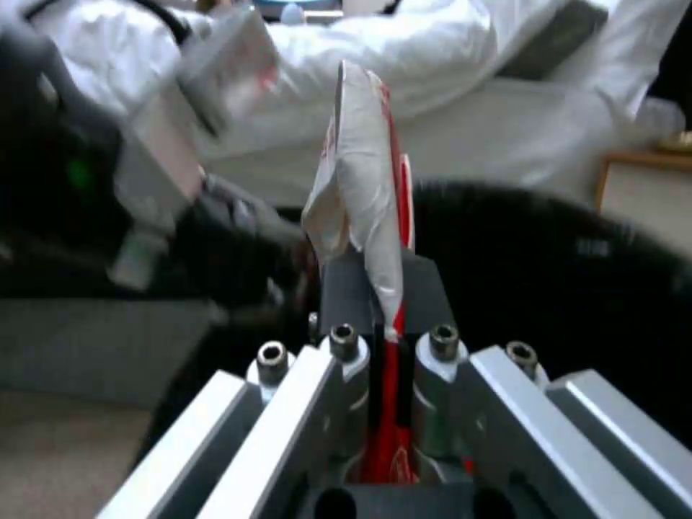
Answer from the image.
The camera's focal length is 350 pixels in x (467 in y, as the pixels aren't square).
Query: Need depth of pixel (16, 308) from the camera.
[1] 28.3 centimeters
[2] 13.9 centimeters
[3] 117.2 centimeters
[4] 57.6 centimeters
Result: [4] 57.6 centimeters
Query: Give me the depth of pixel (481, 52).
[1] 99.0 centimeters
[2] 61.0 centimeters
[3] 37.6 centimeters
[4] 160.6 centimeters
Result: [2] 61.0 centimeters
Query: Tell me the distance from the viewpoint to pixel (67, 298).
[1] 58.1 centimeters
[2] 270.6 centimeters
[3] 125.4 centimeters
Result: [1] 58.1 centimeters
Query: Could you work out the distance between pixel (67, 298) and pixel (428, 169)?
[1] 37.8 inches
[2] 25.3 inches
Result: [2] 25.3 inches
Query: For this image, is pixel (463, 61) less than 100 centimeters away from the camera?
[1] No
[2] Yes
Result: [2] Yes
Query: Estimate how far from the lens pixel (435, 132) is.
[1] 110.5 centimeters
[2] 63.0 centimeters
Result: [2] 63.0 centimeters
